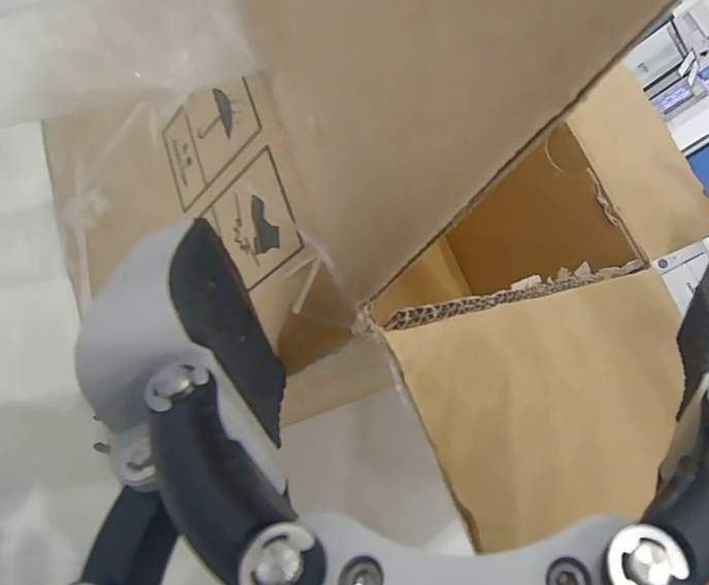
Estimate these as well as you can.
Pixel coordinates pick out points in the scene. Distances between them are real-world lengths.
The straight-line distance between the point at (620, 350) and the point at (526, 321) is 0.070 metres.
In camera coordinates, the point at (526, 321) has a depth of 0.169 metres.
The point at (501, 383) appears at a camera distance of 0.145 metres.
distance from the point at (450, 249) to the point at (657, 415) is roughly 0.282 metres
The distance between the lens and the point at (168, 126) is 0.179 metres.
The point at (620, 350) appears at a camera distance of 0.205 metres.
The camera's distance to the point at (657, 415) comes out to 0.197 metres.
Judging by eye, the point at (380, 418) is 0.334 metres from the camera.
